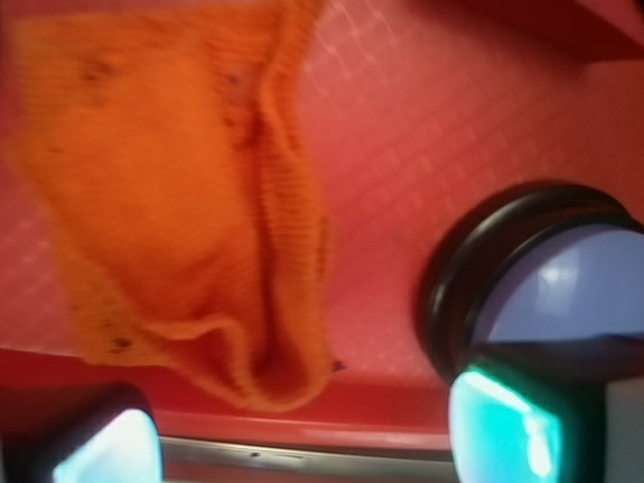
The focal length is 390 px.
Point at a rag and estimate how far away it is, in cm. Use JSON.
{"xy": [183, 191], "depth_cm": 9.1}
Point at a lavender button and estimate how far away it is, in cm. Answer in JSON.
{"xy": [578, 284], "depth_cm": 10.6}
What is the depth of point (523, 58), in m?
0.12
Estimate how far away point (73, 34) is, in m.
0.08
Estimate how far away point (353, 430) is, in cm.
13.7
